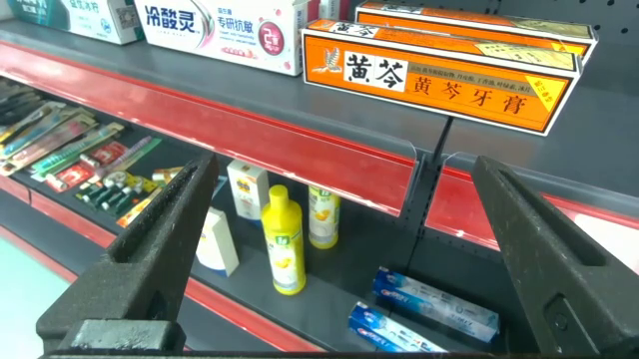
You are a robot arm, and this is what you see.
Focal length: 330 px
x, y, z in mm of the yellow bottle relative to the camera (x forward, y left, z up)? (462, 51, -37)
